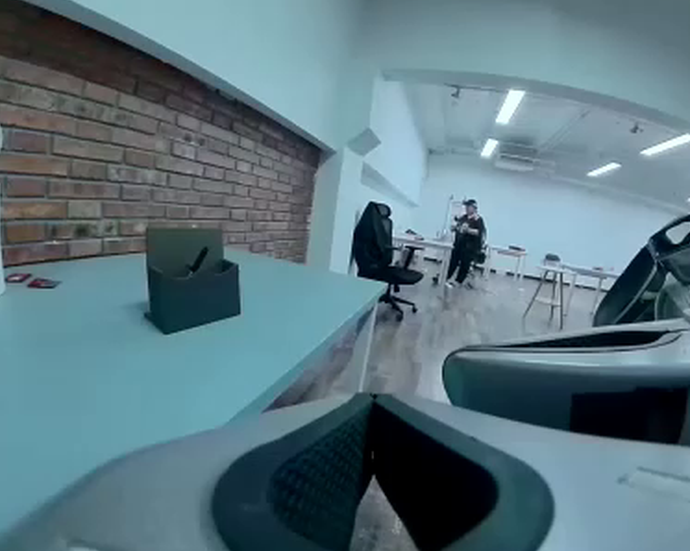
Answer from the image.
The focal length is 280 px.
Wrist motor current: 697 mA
Operator: From the camera's point of view, is pixel (561, 367) or pixel (365, 63) farther away?
Robot: pixel (365, 63)
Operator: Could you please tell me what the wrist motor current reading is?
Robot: The wrist motor current reading is 697 mA.
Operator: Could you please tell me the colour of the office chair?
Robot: Black
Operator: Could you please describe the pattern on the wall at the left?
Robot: It has a pattern of rectangular bricks laid in rows with visible mortar lines between them.
Operator: Please tell me the depth of pixel (555, 248) as seen from the camera. (in m)
Robot: 4.92 m
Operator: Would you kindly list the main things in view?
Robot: There is a desk with a pen in a holder, an office chair, a person standing in the background, some tables, a stool, a brick wall and ceiling lights.
Operator: For this image, is the dark pen at (198, 261) less than 0.2 m away from the camera?
Robot: no
